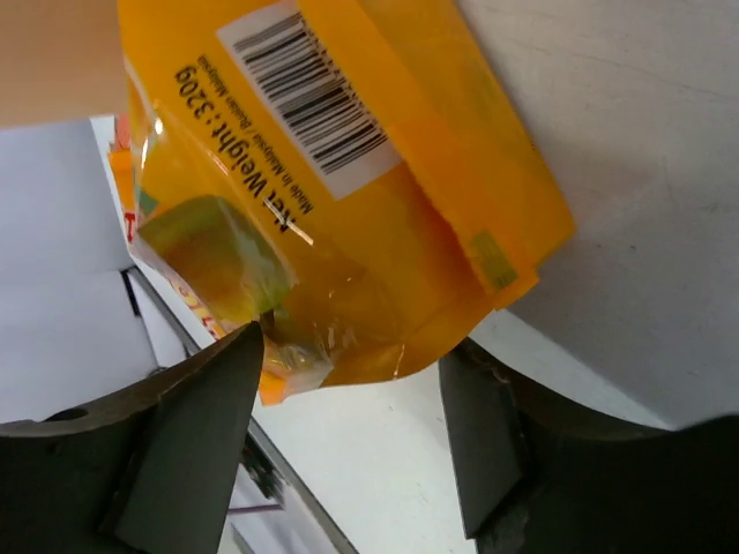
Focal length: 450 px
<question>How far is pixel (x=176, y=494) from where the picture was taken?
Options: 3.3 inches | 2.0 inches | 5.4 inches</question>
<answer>3.3 inches</answer>
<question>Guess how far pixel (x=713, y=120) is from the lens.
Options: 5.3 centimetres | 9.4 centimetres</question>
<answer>9.4 centimetres</answer>
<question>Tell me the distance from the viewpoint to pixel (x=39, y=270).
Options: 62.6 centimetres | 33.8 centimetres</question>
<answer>62.6 centimetres</answer>
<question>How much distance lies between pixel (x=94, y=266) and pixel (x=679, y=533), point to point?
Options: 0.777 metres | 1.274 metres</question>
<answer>0.777 metres</answer>
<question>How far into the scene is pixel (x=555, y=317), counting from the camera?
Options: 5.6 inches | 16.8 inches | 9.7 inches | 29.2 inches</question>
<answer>5.6 inches</answer>
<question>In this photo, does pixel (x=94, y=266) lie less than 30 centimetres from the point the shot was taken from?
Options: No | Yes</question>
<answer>No</answer>
